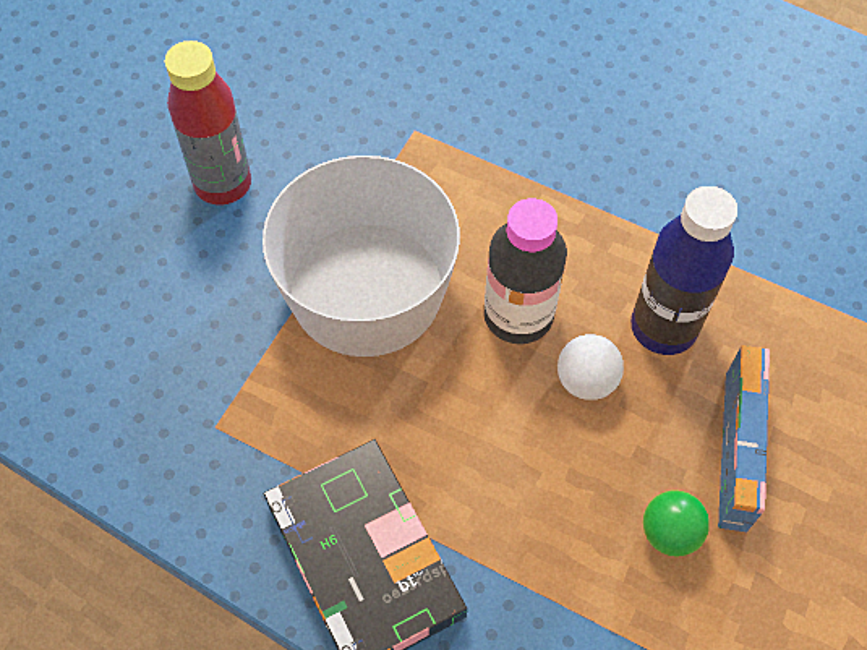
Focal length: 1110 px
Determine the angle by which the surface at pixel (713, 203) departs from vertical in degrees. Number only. 90
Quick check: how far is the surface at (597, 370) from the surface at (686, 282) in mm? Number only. 80
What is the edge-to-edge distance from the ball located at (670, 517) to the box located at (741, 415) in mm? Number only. 11
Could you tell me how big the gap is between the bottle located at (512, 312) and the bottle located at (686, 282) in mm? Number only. 53
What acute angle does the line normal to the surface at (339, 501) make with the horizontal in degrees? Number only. 90
